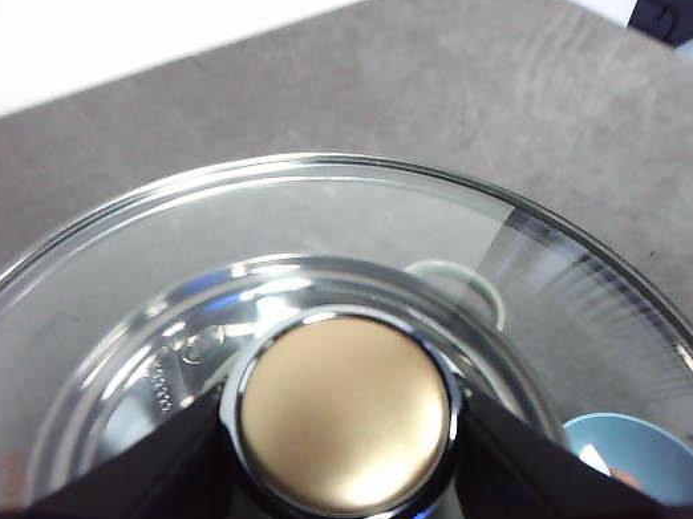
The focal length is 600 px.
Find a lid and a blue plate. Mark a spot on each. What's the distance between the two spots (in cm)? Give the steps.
Lid: pixel (129, 315), depth ≈ 18.6 cm
Blue plate: pixel (672, 474), depth ≈ 37.8 cm
Difference across the image ≈ 29.4 cm
Depth difference = 37.8 − 18.6 = 19.2 cm
Straight-line distance = √(difference across the image² + depth difference²) = √(29.4² + 19.2²) = 35.1 cm
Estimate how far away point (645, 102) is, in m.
0.720
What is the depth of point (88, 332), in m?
0.183
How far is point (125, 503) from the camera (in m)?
0.081
